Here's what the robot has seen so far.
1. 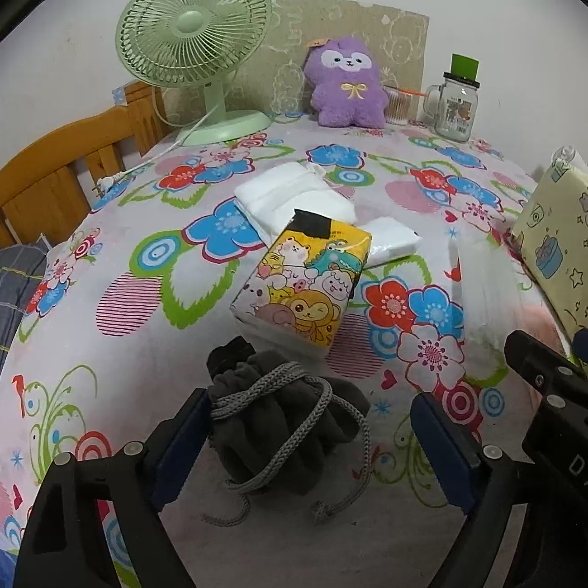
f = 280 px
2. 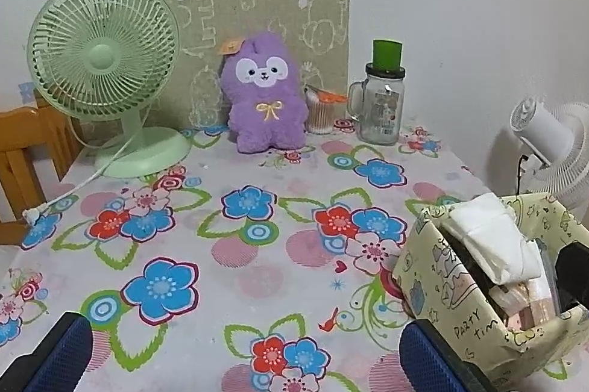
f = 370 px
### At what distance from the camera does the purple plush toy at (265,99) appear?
About 0.597 meters.

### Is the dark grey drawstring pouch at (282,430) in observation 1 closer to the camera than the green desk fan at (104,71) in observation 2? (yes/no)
Yes.

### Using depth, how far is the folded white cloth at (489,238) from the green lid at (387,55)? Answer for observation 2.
About 0.417 meters.

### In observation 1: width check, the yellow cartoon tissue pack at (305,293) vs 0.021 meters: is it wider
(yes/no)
Yes.

